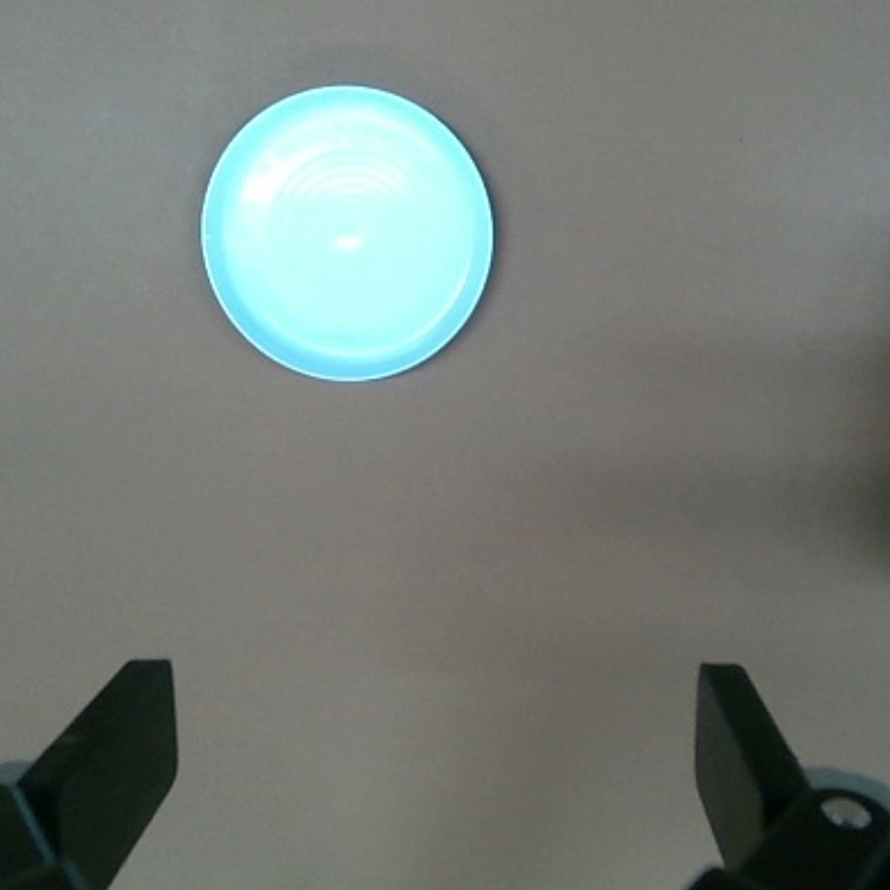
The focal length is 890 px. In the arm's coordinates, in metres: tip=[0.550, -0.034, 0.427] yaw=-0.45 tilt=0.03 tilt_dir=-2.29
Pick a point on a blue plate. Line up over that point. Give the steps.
Blue plate: at (343, 222)
Going straight down, the gripper lands at: (481, 398)
Offset right in the image ≈ -0.085 m
Offset up in the image ≈ 0.118 m
Image right, in the arm's axes = (cos(yaw), sin(yaw)) = (cos(-0.45), sin(-0.45)) = (0.900, -0.435)
Image up, in the arm's axes = (-sin(yaw), cos(yaw)) = (0.435, 0.900)
Move = offset right × image right + offset up × image up = -0.085 × (0.900, -0.435) + 0.118 × (0.435, 0.900) = (-0.025, 0.143) m
New position = tip + move = (0.550, -0.034) + (-0.025, 0.143) = (0.525, 0.109) m
Length of the move = √((-0.025)² + 0.143²) = 0.145 m
Lined up to begin with (within 0.02 m)? 0.145 ≥ 0.02, so no
